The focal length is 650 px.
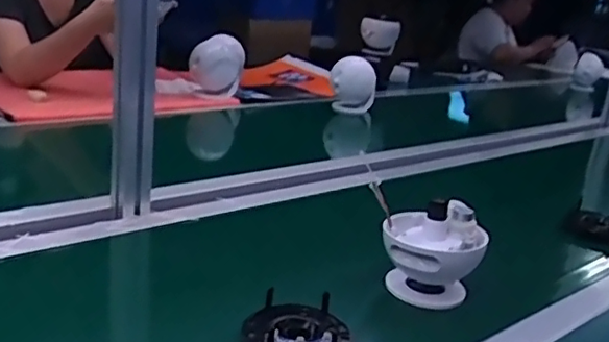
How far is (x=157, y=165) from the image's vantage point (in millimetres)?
1647

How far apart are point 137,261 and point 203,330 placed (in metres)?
0.141

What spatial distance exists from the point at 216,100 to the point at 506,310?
2.587ft

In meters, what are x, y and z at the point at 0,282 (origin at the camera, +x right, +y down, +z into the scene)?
(-0.421, 0.154, 0.894)

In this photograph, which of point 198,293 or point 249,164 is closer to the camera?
point 198,293

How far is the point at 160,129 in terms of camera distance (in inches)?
62.93

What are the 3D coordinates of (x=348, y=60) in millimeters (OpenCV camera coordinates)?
(109, -270, 1583)

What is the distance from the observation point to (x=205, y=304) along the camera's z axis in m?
0.926

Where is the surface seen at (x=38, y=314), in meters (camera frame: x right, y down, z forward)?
(-0.379, 0.204, 0.919)

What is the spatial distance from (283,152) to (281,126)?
8.5 centimetres

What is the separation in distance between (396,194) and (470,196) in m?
0.157

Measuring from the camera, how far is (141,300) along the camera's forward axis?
0.933m

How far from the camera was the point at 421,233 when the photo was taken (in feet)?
2.422

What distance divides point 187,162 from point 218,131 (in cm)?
11.9

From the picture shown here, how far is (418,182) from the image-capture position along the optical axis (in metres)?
1.337

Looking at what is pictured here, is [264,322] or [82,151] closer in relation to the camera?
[264,322]

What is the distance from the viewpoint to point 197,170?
165.4 centimetres

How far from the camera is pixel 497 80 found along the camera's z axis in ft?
7.777

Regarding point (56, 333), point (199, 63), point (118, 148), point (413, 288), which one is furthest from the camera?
point (199, 63)

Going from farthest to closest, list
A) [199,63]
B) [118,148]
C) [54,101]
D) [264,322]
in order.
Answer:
[199,63]
[54,101]
[118,148]
[264,322]

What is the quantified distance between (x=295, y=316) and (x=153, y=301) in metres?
0.368

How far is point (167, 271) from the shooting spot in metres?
0.914
